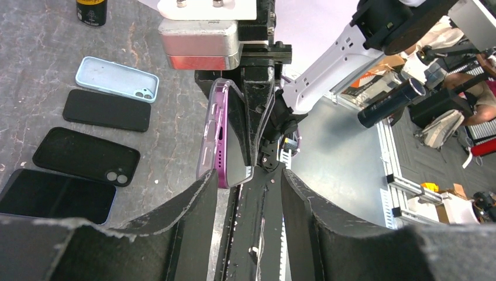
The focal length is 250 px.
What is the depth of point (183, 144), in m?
0.546
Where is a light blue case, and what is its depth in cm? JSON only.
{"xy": [106, 76], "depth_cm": 52.8}
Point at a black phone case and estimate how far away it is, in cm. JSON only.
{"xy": [75, 153], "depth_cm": 43.5}
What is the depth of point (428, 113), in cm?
288.8
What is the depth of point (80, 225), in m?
0.034
